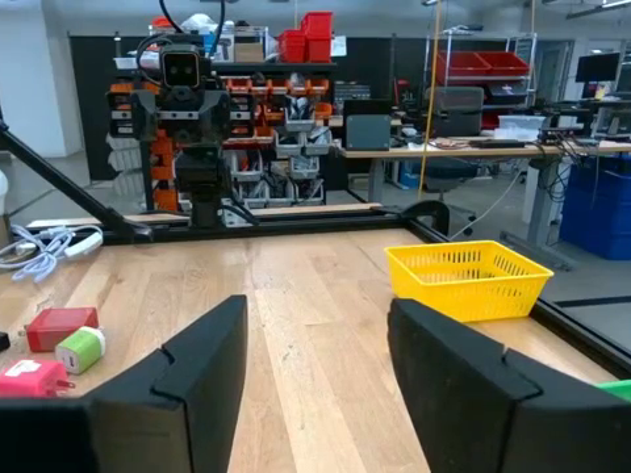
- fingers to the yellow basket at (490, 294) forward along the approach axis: 302 millimeters
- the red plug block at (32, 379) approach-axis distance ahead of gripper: 179 millimeters
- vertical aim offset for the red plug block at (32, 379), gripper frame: Down by 167 millimeters
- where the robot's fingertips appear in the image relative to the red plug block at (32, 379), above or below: Above
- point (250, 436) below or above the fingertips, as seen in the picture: Below
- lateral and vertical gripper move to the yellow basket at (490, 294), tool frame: Right by 217 millimeters and down by 157 millimeters
